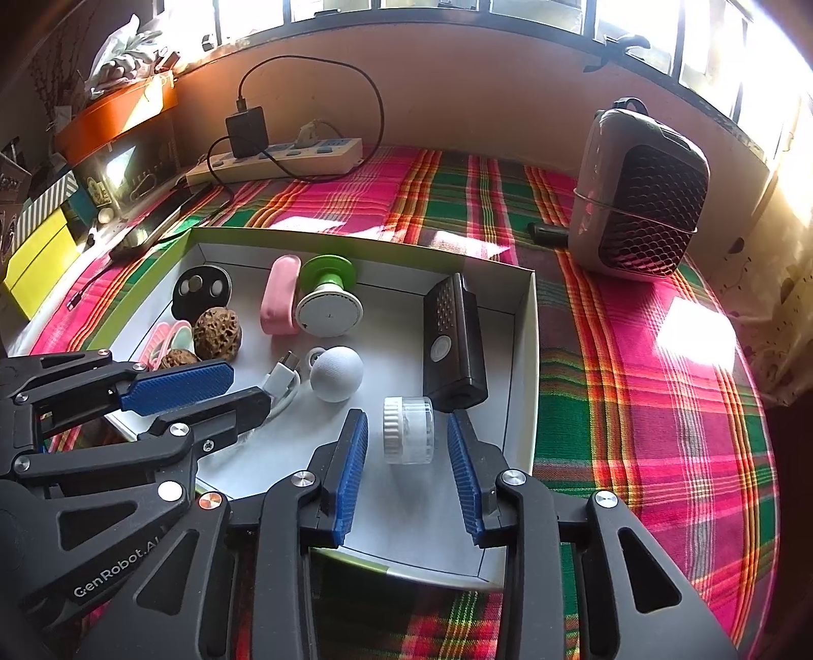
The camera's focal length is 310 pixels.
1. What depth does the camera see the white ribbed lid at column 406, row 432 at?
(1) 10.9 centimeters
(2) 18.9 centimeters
(1)
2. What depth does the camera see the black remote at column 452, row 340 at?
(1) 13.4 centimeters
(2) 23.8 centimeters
(1)
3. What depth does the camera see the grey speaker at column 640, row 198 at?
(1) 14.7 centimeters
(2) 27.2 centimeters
(1)
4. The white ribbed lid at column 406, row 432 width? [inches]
0.7 inches
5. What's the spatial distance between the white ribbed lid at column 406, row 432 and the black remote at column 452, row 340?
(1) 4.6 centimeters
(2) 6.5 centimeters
(1)
